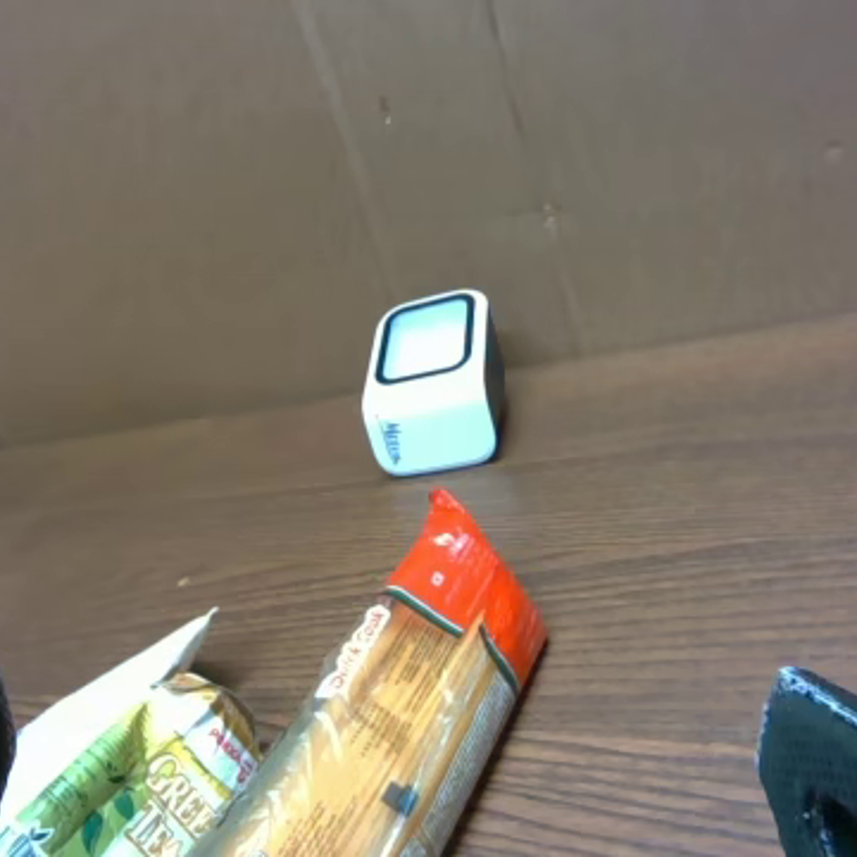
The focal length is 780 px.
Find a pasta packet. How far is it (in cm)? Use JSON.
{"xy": [367, 777], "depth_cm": 26.9}
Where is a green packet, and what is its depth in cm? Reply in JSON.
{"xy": [134, 772], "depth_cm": 31.5}
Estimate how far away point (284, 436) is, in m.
0.699
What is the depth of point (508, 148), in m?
0.579
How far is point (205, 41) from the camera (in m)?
0.632
